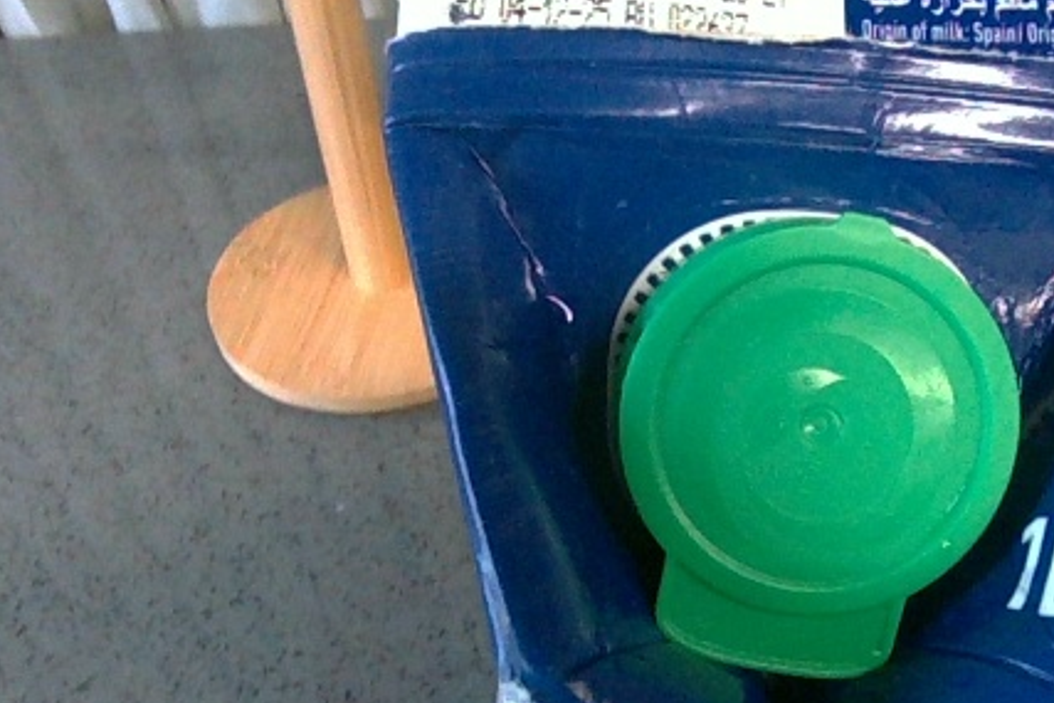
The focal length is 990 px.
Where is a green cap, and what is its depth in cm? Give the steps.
Position in the image: (820, 388)
Opposite edges: (818, 220), (818, 674)
Apparent span = 674 − 220 = 454 px
Real span ≈ 3.4 cm
Depth = focal length × real span ÷ apparent span = 990 × 3.4 ÷ 454 = 7.4 cm
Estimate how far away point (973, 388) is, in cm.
6.9
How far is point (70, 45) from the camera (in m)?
0.521
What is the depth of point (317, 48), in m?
0.299
